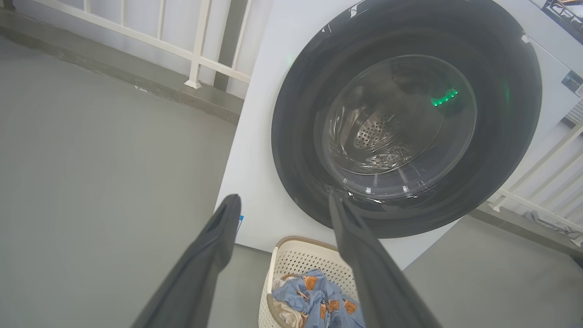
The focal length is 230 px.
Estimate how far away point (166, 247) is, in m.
0.553
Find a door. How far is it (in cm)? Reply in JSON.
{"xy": [300, 136], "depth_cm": 42.1}
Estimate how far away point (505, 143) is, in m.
0.399
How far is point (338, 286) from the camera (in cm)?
60.4
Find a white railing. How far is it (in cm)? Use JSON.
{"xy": [196, 54], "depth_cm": 105.8}
